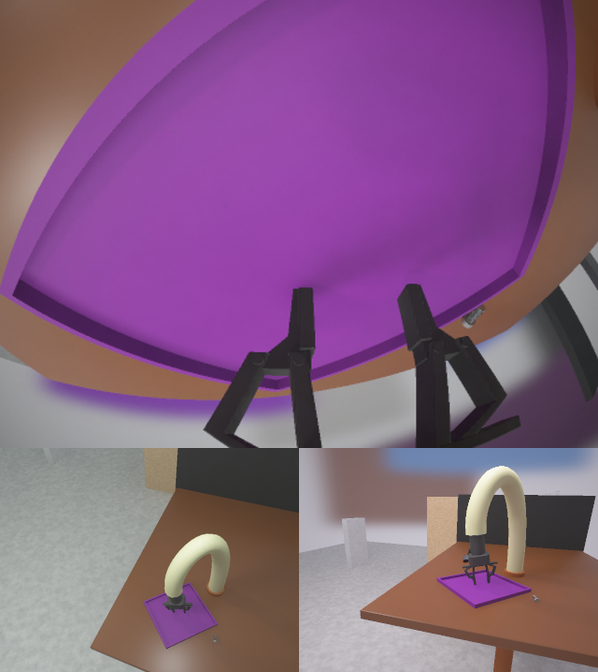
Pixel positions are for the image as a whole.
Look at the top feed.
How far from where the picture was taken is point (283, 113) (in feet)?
0.204

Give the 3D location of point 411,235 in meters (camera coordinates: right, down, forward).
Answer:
(0.049, 0.005, 0.109)

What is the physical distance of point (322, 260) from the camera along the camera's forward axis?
0.107m

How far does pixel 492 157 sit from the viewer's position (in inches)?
3.41

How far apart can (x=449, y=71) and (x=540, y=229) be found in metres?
0.135

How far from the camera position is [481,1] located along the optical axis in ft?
0.146

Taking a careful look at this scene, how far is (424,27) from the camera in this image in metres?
0.051

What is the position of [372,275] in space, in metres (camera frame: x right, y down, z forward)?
(0.036, 0.025, 0.124)

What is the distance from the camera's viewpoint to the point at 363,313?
6.04 inches

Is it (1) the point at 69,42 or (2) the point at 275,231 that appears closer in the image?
(1) the point at 69,42

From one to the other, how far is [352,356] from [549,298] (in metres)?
1.659

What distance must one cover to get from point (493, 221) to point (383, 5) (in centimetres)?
12.2

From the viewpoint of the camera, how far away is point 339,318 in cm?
15.2

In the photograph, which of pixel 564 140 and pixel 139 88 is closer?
pixel 139 88

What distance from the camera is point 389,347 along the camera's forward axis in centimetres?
20.4

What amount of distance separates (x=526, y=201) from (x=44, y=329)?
0.321m

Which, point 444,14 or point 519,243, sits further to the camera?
point 519,243
